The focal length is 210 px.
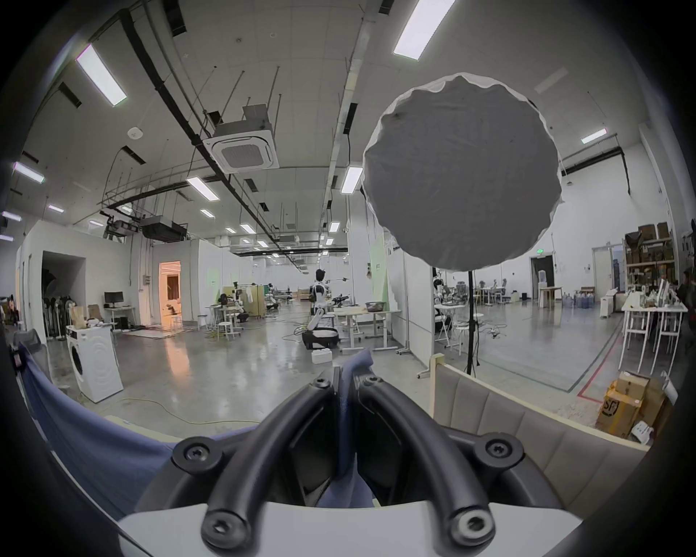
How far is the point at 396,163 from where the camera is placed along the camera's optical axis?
67.5 cm

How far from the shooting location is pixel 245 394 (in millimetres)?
2071

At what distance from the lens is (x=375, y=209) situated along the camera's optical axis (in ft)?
2.701

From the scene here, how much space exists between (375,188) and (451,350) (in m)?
3.355

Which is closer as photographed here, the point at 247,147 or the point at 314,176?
the point at 247,147

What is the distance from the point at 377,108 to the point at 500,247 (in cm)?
488.5

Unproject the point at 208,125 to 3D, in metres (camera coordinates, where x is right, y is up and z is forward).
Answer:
(-3.420, 3.764, 3.342)

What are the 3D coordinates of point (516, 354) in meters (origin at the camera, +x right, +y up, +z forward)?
(2.835, -1.274, 2.578)

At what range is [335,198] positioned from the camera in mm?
7160

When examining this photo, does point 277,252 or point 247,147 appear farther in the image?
point 277,252

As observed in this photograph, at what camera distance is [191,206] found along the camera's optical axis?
6.444 metres

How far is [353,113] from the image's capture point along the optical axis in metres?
3.894

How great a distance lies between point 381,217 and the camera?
838mm

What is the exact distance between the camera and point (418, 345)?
2.813m

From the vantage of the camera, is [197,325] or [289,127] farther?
[197,325]

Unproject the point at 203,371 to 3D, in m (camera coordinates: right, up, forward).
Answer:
(-2.350, -1.495, 2.582)

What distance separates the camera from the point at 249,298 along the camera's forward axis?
21.859 feet

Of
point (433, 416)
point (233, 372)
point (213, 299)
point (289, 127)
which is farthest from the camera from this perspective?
point (213, 299)

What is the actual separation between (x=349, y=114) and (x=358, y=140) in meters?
1.039

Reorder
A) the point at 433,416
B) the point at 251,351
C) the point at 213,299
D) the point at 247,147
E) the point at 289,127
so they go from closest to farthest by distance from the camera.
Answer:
the point at 433,416
the point at 247,147
the point at 251,351
the point at 289,127
the point at 213,299

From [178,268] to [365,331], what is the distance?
6892mm

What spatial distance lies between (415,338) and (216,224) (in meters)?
8.004

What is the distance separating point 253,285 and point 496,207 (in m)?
7.345
